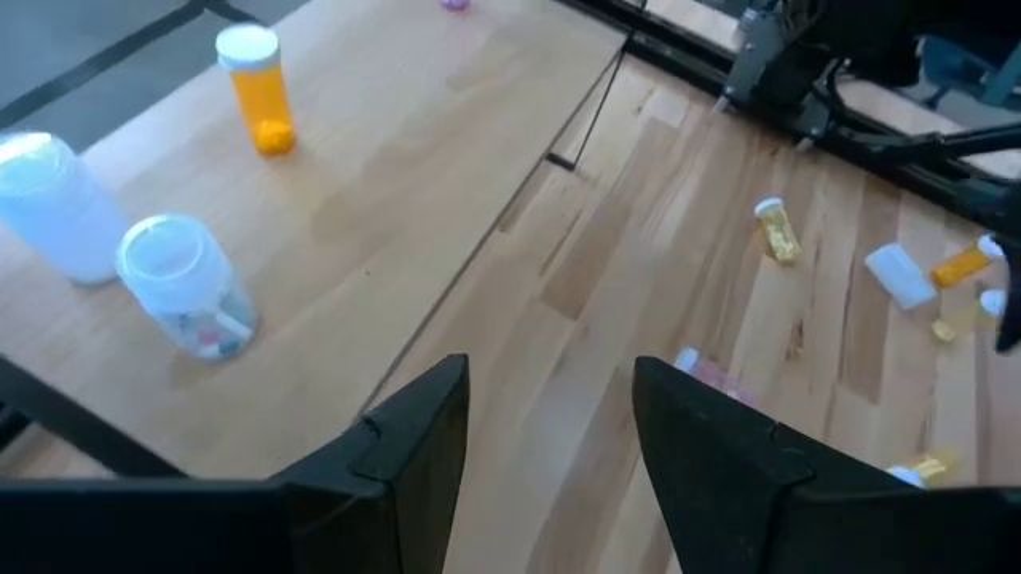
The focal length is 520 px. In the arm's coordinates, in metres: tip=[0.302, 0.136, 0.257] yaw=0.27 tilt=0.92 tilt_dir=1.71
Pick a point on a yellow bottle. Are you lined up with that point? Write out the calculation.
Yellow bottle: pixel (246, 40)
Spot straight below the gripper: (460, 537)
Offset right in the picture ≈ -0.126 m
Offset up in the picture ≈ 0.180 m
Picture right, in the arm's axes = (cos(yaw), sin(yaw)) = (cos(0.27), sin(0.27)) = (0.964, 0.267)
Picture up, in the arm's axes = (-sin(yaw), cos(yaw)) = (-0.267, 0.964)
Move = offset right · picture right + offset up · picture up = -0.126 · (0.964, 0.267) + 0.180 · (-0.267, 0.964) = (-0.170, 0.140) m
New position = tip + move = (0.302, 0.136) + (-0.170, 0.140) = (0.132, 0.276) m
Length of the move = √((-0.170)² + 0.140²) = 0.220 m
Lined up (within 0.02 m)? 0.220 ≥ 0.02, so no
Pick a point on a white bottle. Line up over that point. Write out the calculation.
White bottle: pixel (61, 214)
Spot straight below the gripper: (460, 537)
Offset right in the picture ≈ -0.171 m
Offset up in the picture ≈ 0.085 m
Picture right, in the arm's axes = (cos(yaw), sin(yaw)) = (cos(0.27), sin(0.27)) = (0.964, 0.267)
Picture up, in the arm's axes = (-sin(yaw), cos(yaw)) = (-0.267, 0.964)
Move = offset right · picture right + offset up · picture up = -0.171 · (0.964, 0.267) + 0.085 · (-0.267, 0.964) = (-0.188, 0.036) m
New position = tip + move = (0.302, 0.136) + (-0.188, 0.036) = (0.114, 0.172) m
Length of the move = √((-0.188)² + 0.036²) = 0.191 m
Lined up to begin with (within 0.02 m)? 0.191 ≥ 0.02, so no
